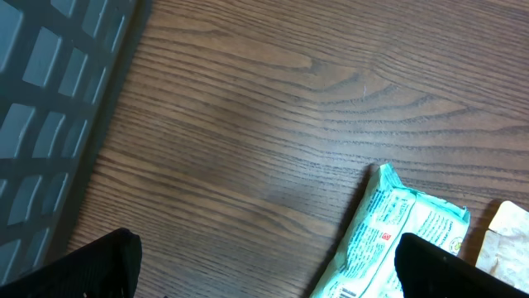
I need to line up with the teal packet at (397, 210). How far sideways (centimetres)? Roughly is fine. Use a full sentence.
The lateral move that lines the hand up with the teal packet at (397, 210) is 9 centimetres right.
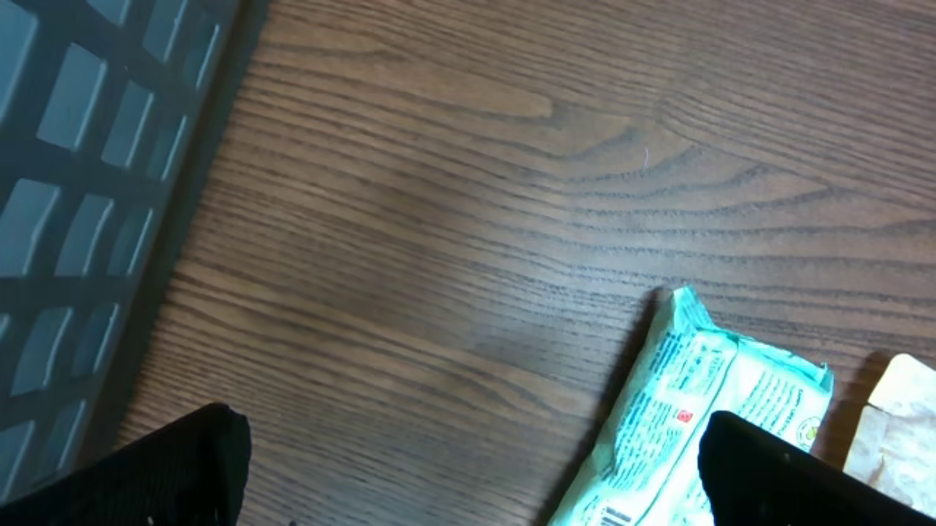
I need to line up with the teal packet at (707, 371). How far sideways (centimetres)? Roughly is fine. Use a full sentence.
The lateral move that lines the hand up with the teal packet at (707, 371) is 9 centimetres right.
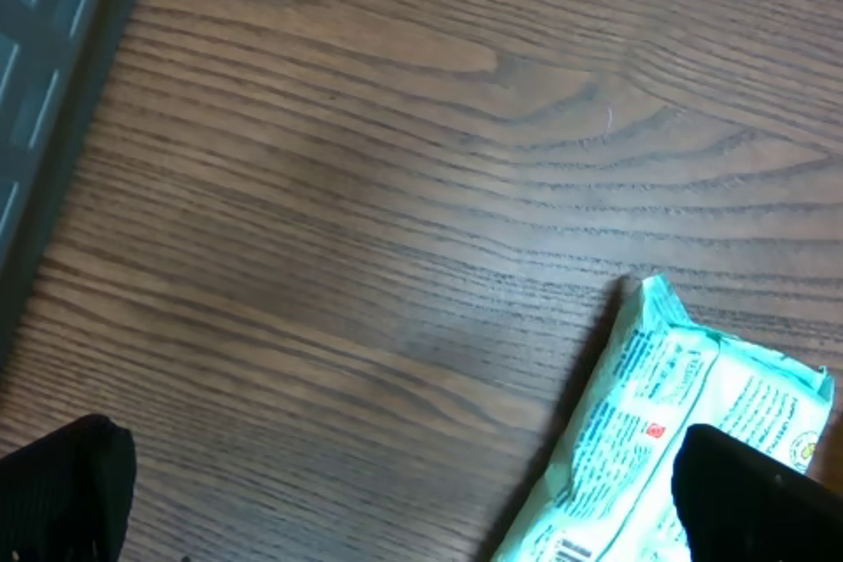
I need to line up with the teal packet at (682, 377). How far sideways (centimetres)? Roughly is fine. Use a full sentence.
The lateral move that lines the hand up with the teal packet at (682, 377) is 9 centimetres right.
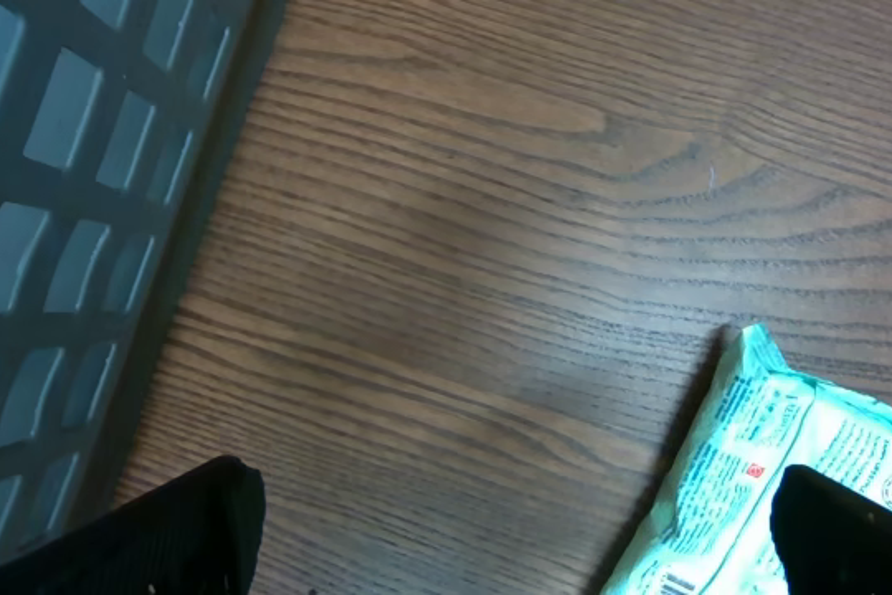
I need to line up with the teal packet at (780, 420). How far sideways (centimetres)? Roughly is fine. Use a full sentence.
The lateral move that lines the hand up with the teal packet at (780, 420) is 9 centimetres right.
